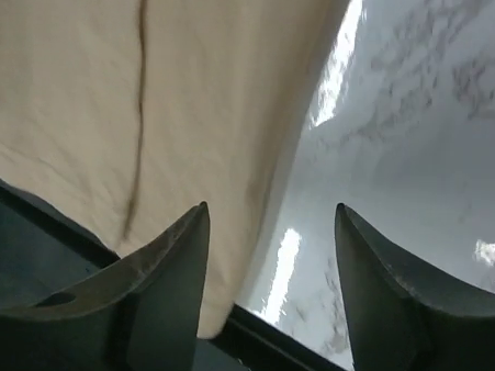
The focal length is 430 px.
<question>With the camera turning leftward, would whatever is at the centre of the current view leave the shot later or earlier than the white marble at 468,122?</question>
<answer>Later.</answer>
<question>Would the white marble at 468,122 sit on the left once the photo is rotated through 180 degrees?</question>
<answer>Yes.</answer>
